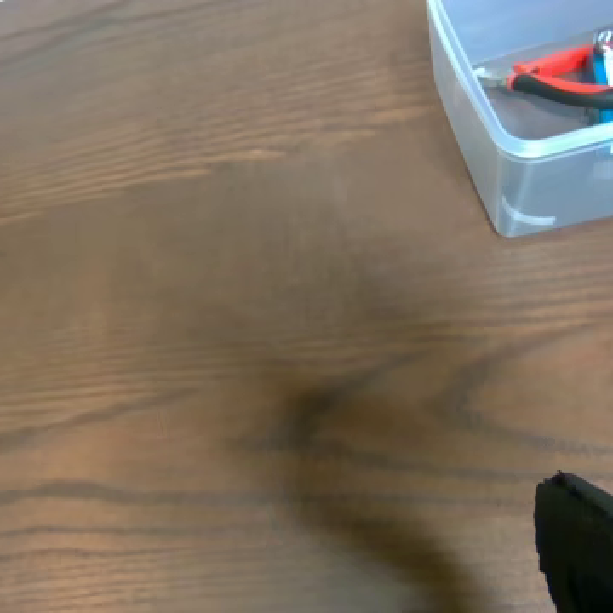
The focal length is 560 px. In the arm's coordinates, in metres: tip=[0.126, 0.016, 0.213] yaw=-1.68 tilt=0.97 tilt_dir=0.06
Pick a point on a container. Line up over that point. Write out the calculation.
Container: at (550, 177)
Spot straight below the gripper: (370, 568)
Offset right in the image ≈ 0.113 m
Offset up in the image ≈ 0.180 m
Image right, in the arm's axes = (cos(yaw), sin(yaw)) = (cos(-1.68), sin(-1.68)) = (-0.109, -0.994)
Image up, in the arm's axes = (-sin(yaw), cos(yaw)) = (0.994, -0.109)
Move = offset right * image right + offset up * image up = 0.113 * (-0.109, -0.994) + 0.180 * (0.994, -0.109) = (0.167, -0.132) m
New position = tip + move = (0.126, 0.016) + (0.167, -0.132) = (0.293, -0.116) m
Distance to move = sqrt(0.167^2 + (-0.132)^2) = 0.213 m
Already lined up (within 0.02 m)? 0.213 >= 0.02, so no
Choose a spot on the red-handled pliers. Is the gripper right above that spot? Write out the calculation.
Red-handled pliers: at (535, 79)
Spot straight below the gripper: (370, 568)
Offset right in the image ≈ 0.137 m
Offset up in the image ≈ 0.298 m
Image right, in the arm's axes = (cos(yaw), sin(yaw)) = (cos(-1.68), sin(-1.68)) = (-0.109, -0.994)
Image up, in the arm's axes = (-sin(yaw), cos(yaw)) = (0.994, -0.109)
Move = offset right * image right + offset up * image up = 0.137 * (-0.109, -0.994) + 0.298 * (0.994, -0.109) = (0.281, -0.169) m
New position = tip + move = (0.126, 0.016) + (0.281, -0.169) = (0.407, -0.153) m
Distance to move = sqrt(0.281^2 + (-0.169)^2) = 0.328 m
Lined up (within 0.02 m)? 0.328 >= 0.02, so no
